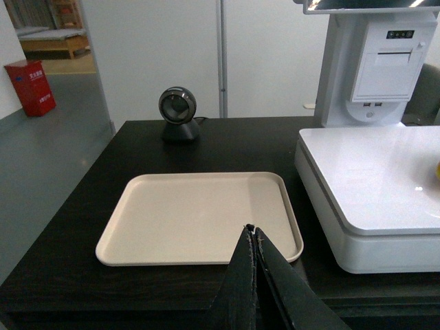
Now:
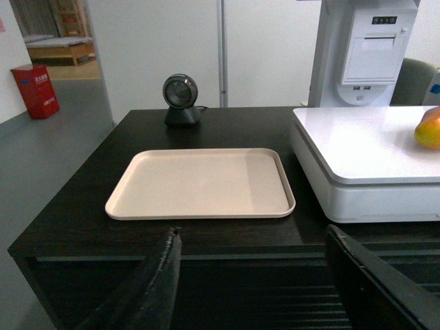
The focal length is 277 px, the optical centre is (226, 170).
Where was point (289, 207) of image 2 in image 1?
[297, 250]
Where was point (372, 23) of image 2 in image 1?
[387, 37]
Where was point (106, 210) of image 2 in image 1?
[96, 252]
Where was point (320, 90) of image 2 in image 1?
[328, 106]
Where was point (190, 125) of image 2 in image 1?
[188, 141]
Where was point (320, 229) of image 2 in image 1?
[332, 277]
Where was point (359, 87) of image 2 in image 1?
[369, 104]
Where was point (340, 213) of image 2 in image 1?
[354, 264]
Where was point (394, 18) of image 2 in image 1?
[411, 32]
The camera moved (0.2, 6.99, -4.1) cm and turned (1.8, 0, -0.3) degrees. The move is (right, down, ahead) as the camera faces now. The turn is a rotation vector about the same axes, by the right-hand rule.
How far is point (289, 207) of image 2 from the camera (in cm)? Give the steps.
In image 1: (297, 250)
Lens distortion: small
Corrected for the turn = (297, 250) rotated by (-1.8, 0, 0.3) degrees = (297, 260)
Shift in y = 260 - 207 = 53 px
Pixels from centre = 260 - 170 = 90 px
Depth = (focal length * move down - pixels from centre * move ahead) / shift = (277 * 6.99 - 90 * (-4.1)) / 53 = (1936.23 - (-369)) / 53 = 2305.23 / 53 = 43.5 cm
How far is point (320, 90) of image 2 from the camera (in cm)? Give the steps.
In image 1: (328, 106)
Lens distortion: small
Corrected for the turn = (328, 106) rotated by (-1.8, 0, 0.3) degrees = (328, 116)
Shift in y = 116 - 90 = 26 px
Pixels from centre = 116 - 170 = -54 px
Depth = (focal length * move down - pixels from centre * move ahead) / shift = (277 * 6.99 - (-54) * (-4.1)) / 26 = (1936.23 - 221.4) / 26 = 1714.83 / 26 = 66.0 cm
